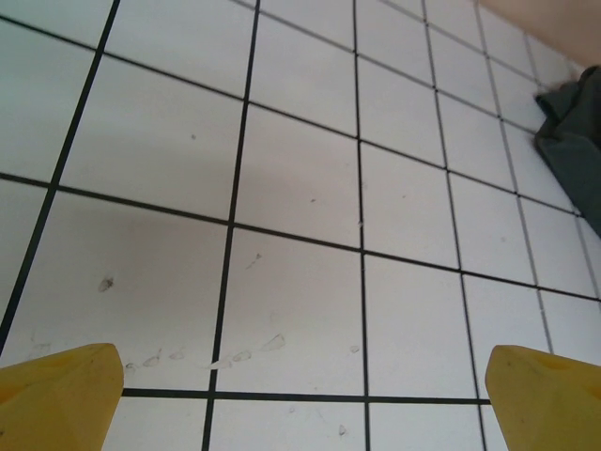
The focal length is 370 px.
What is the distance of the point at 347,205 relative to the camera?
0.283 metres

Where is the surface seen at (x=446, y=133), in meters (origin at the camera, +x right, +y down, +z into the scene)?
(0.148, -0.094, 0.371)

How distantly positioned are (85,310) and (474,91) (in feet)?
1.432

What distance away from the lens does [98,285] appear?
192 millimetres

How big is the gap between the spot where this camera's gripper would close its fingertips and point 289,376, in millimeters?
136

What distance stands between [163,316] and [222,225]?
6.5 cm

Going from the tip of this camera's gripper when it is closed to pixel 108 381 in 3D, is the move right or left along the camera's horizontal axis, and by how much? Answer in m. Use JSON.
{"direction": "left", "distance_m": 0.047}

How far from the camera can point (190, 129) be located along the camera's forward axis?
247 mm

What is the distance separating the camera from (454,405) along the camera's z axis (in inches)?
10.32

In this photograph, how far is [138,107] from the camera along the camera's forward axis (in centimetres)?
23.6

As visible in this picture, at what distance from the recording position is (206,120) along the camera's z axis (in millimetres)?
255

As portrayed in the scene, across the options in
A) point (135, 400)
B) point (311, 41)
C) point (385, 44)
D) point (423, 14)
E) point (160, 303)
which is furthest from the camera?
point (423, 14)

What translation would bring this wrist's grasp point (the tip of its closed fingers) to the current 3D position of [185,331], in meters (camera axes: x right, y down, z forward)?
(-0.063, 0.022, 0.109)

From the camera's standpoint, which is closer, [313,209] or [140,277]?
[140,277]

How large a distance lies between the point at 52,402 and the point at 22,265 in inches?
5.64

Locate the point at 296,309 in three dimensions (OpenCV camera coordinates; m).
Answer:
(-0.002, 0.052, 0.235)

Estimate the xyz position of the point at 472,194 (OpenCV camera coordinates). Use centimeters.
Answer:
(16.7, -3.1, 35.5)

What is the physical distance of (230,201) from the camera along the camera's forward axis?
9.52 inches

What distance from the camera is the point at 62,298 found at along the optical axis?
7.21 inches

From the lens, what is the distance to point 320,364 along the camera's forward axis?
23.0cm

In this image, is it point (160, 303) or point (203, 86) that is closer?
point (160, 303)

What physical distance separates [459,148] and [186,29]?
27.3cm

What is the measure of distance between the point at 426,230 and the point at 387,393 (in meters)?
0.135

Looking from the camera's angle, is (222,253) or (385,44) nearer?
(222,253)

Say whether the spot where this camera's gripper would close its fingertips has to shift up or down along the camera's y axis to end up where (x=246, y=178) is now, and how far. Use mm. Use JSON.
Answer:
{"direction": "up", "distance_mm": 68}

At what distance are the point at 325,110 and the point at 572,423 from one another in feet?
0.907

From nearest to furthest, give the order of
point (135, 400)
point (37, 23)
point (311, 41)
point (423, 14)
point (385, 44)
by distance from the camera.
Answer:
point (135, 400) < point (37, 23) < point (311, 41) < point (385, 44) < point (423, 14)
